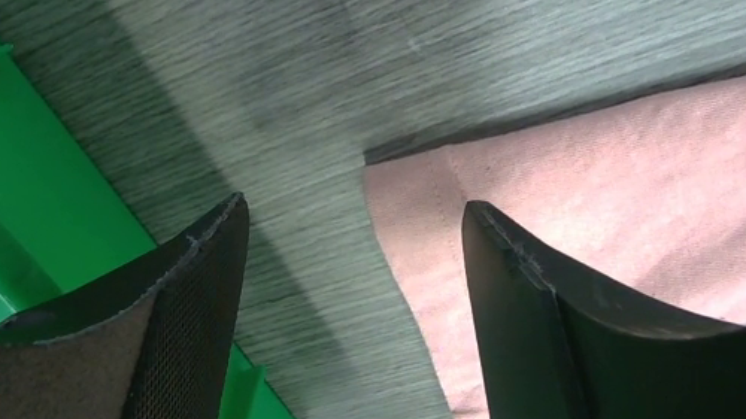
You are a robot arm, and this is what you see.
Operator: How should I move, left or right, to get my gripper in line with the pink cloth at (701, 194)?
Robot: right
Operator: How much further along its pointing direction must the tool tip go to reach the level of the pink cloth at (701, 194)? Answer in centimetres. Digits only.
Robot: 1.0
